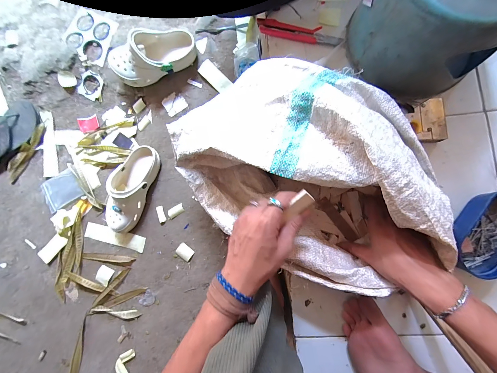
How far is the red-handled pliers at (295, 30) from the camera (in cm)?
47.3
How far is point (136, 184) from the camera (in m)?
0.559
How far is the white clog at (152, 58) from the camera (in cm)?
58.1
